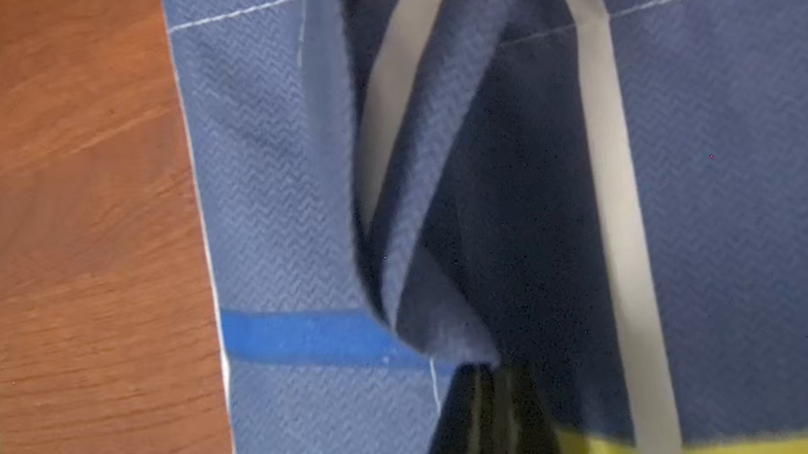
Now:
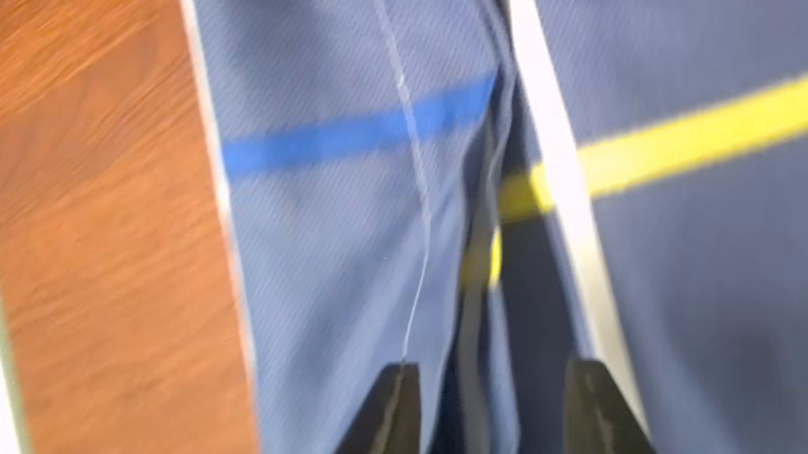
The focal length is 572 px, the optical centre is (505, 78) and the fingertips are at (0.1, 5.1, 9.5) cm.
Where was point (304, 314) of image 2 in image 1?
out of view
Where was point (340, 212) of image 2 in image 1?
[345, 430]
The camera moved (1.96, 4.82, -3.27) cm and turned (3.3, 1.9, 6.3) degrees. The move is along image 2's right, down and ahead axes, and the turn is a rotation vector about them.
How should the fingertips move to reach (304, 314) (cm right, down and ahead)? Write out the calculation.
Same point in image 1: out of view, so can't triangulate
Depth ≈ 16.1 cm
Right of the camera ≈ -5.6 cm
Down from the camera ≈ 6.2 cm
Offset = (right, down, depth) - fingertips = (-5.6, 6.2, 16.1) - (0.1, 5.1, 9.5) = (-5.7, 1.1, 6.6) cm
Between the fingers? no
